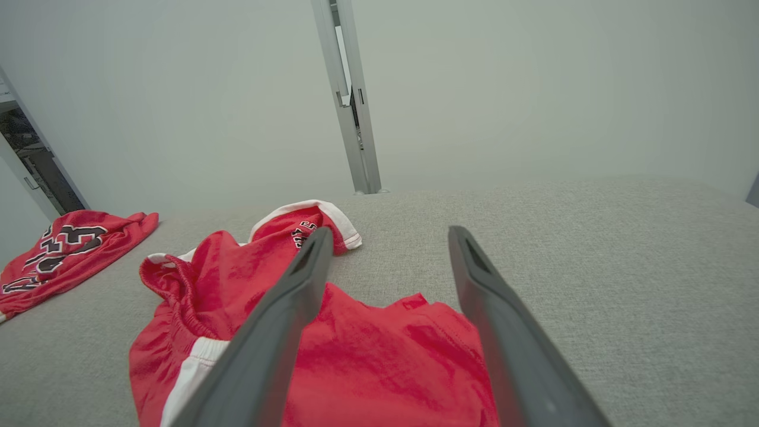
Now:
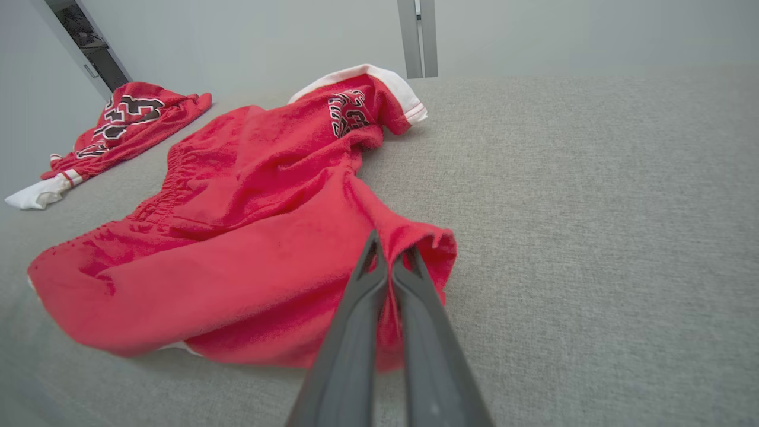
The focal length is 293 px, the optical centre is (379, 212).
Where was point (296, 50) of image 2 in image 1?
[249, 162]
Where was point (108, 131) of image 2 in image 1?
[42, 264]
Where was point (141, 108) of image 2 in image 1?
[82, 236]
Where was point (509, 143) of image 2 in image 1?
[431, 274]
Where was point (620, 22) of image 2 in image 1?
[520, 138]
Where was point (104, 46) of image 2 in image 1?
[49, 153]
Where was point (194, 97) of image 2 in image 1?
[140, 218]
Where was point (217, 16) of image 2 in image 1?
[172, 133]
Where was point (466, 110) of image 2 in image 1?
[397, 238]
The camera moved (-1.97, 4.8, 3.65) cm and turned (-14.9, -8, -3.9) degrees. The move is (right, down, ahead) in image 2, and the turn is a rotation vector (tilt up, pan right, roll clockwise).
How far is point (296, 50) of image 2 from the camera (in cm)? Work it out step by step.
In image 1: (249, 162)
Lens distortion: small
Corrected for the turn = (249, 162) rotated by (14.9, 8, 3.9) degrees = (293, 75)
Disparity in y = 75 − 50 = 25 px
Pixels from centre = 75 − 212 = -137 px
Depth = (focal length × move down − pixels from centre × move ahead) ÷ disparity = (293 × 4.8 − (-137) × 3.65) ÷ 25 = (1406.4 − (-500.05)) ÷ 25 = 1906.45 ÷ 25 = 76.3 cm
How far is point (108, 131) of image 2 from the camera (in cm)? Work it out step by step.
In image 1: (42, 264)
Lens distortion: too large to triangulate
Estimated depth ≈ 39.5 cm
